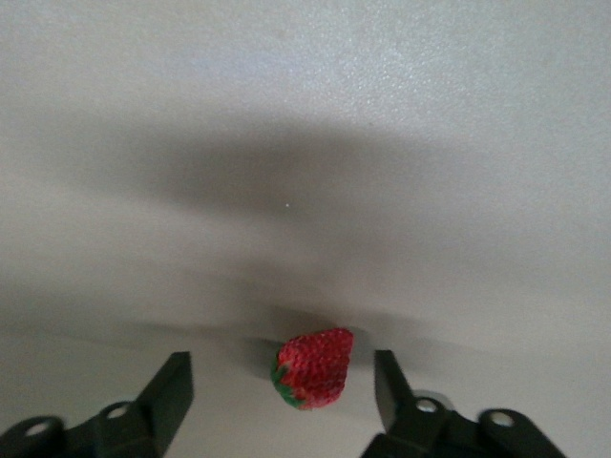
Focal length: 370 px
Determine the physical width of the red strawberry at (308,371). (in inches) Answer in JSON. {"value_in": 1.2}
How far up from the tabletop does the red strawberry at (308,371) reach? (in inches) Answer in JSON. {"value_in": 1.0}
